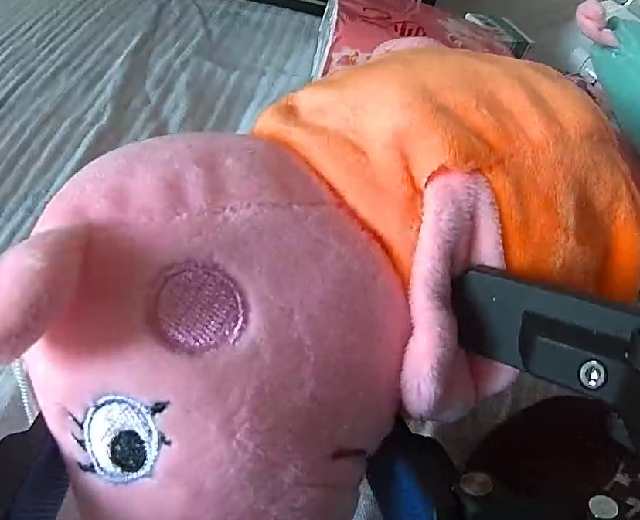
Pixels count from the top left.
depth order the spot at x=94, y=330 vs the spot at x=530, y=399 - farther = spot at x=530, y=399
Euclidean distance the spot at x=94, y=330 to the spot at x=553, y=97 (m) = 0.124
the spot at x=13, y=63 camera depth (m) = 0.216
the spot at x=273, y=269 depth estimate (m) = 0.088
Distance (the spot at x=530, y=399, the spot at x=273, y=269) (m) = 0.147
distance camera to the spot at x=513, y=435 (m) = 0.151
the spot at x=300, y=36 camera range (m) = 0.291
